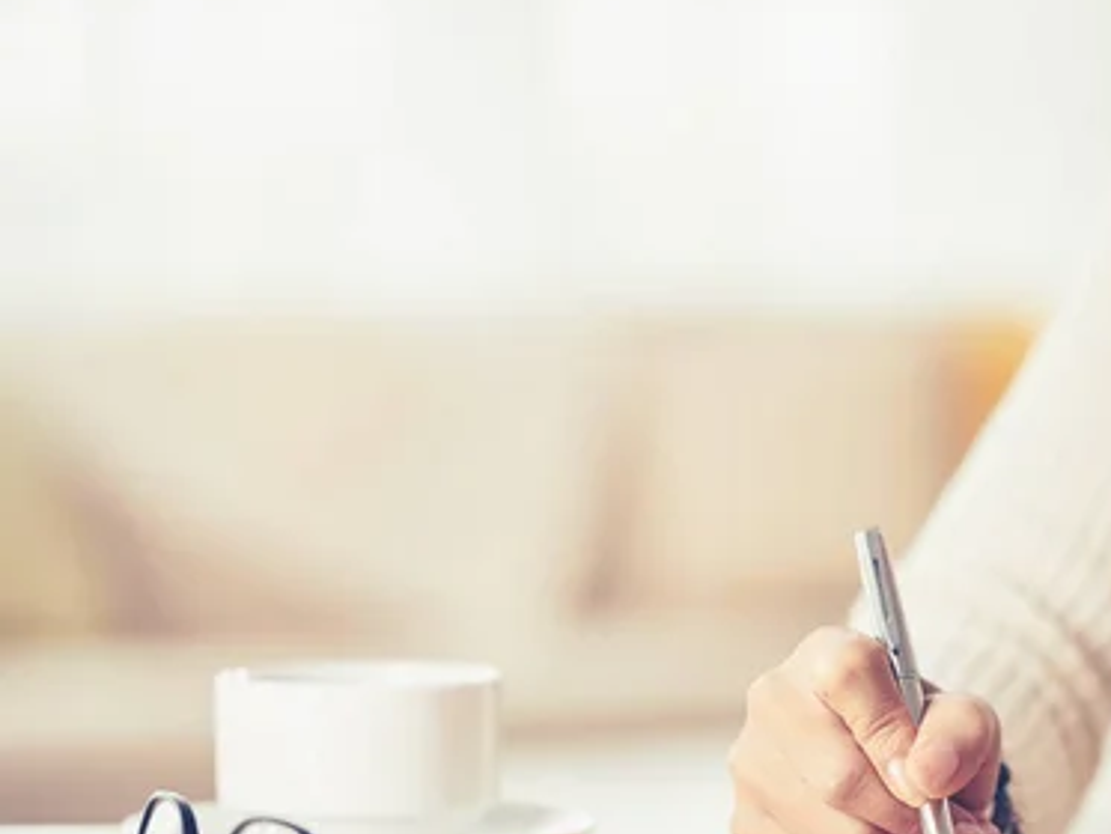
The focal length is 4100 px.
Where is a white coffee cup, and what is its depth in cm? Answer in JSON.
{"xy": [358, 743], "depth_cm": 135.9}
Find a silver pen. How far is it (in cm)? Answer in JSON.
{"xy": [912, 704], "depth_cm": 128.2}
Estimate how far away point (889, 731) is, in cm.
127.1
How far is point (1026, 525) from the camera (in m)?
1.650
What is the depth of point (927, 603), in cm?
162.0
